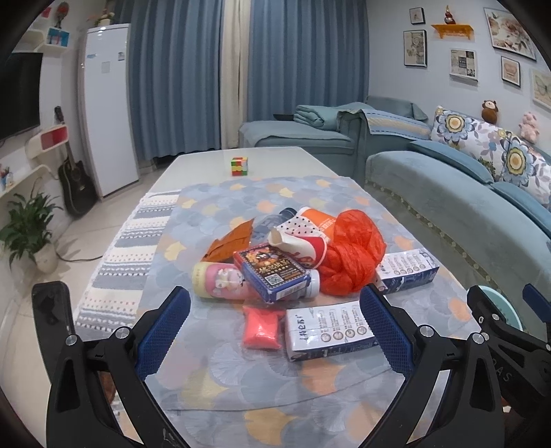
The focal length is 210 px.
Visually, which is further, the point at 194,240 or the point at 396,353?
the point at 194,240

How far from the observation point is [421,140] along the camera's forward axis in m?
1.144

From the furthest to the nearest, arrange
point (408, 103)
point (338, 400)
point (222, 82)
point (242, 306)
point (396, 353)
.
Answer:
1. point (222, 82)
2. point (408, 103)
3. point (242, 306)
4. point (338, 400)
5. point (396, 353)

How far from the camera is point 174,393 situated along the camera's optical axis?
0.162 m

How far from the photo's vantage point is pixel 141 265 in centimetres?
33.9

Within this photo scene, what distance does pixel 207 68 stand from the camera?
161.2 centimetres

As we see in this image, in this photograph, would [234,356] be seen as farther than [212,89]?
No

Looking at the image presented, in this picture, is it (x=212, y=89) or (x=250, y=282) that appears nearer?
(x=250, y=282)

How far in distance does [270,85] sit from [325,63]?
743mm

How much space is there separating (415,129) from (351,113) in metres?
0.502

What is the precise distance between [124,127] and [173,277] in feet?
6.263

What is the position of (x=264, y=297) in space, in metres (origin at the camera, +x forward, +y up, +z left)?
(0.225, -0.075, 0.013)

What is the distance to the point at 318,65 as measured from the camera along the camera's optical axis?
6.061 ft

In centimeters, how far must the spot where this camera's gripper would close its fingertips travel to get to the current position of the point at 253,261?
13.5

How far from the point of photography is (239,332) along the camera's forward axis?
0.244m

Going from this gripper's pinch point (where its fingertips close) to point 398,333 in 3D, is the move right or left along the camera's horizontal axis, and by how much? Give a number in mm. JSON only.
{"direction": "right", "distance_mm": 49}

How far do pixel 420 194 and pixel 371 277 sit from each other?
2.897 feet

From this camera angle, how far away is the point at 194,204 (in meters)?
0.526

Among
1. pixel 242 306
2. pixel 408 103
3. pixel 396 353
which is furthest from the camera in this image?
pixel 408 103

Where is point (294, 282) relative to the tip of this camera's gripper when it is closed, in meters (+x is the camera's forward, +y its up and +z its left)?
(0.102, -0.025, -0.021)

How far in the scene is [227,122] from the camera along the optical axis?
6.540 ft

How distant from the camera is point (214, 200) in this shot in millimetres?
540

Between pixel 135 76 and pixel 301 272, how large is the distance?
2471mm

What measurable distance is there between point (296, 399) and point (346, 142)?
4.842 feet

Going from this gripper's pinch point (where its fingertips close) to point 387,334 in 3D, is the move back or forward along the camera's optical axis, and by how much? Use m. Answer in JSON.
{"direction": "back", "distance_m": 0.056}

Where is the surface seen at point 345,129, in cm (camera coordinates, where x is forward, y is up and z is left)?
(142.0, 74.8, -52.9)

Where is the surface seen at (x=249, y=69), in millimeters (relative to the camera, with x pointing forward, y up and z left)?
(1740, 1647, 276)
